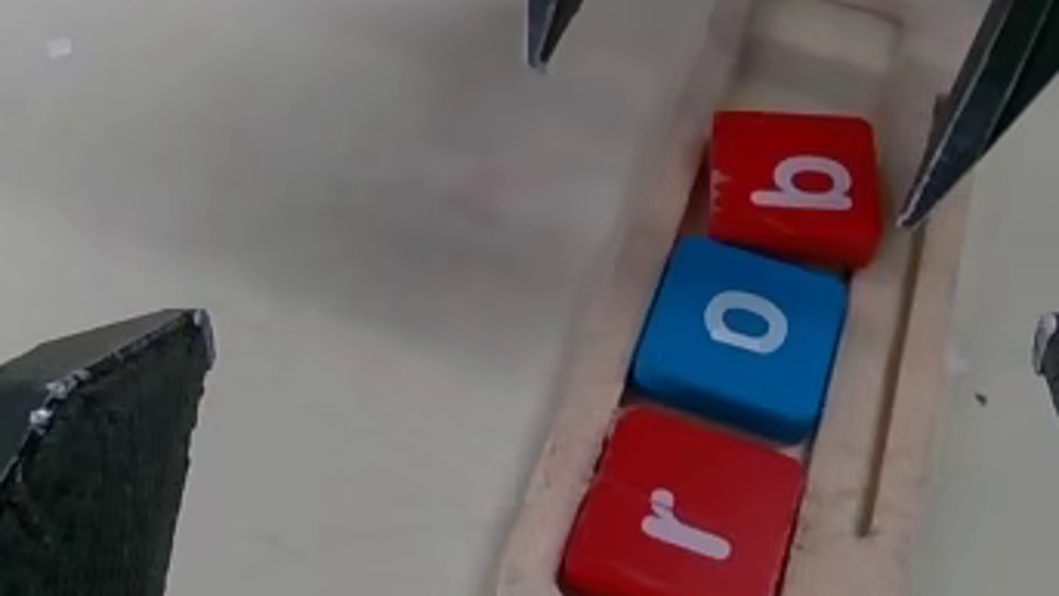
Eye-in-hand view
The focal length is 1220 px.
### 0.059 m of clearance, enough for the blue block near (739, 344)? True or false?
true

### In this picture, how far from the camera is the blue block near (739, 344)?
That's 0.192 m.

